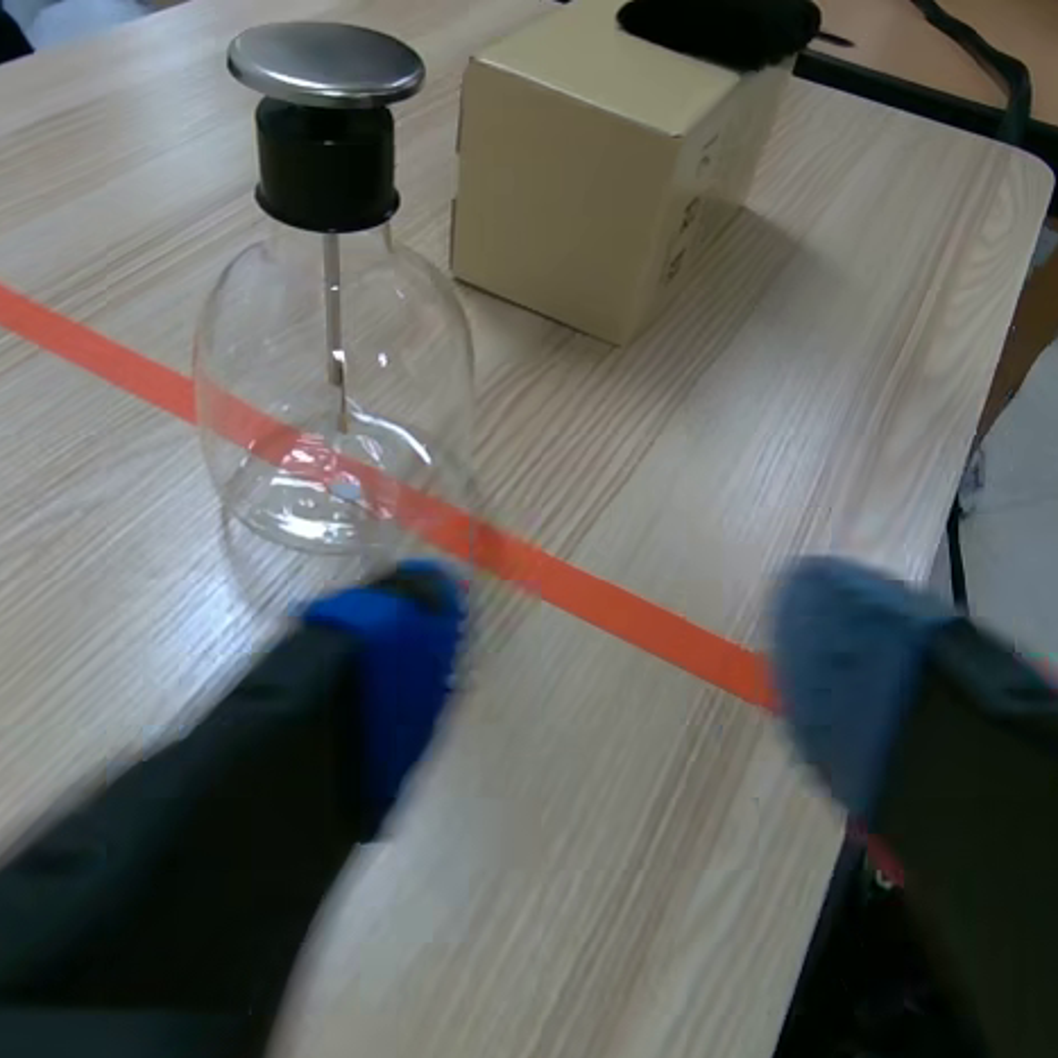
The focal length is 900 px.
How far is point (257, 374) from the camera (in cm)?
26.6
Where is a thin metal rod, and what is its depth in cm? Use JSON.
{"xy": [327, 239], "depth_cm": 24.8}
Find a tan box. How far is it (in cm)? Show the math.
Pixel: (610, 148)
Opposite edges: (532, 309), (644, 42)
Span in pixels = √((644 − 532)² + (309 − 42)²) = 290 px
True span ≈ 12.4 cm
Distance from the camera = focal length × true span / span in pixels = 900 × 12.4 / 290 = 38.5 cm
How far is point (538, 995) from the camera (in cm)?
23.3
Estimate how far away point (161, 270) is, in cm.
41.0
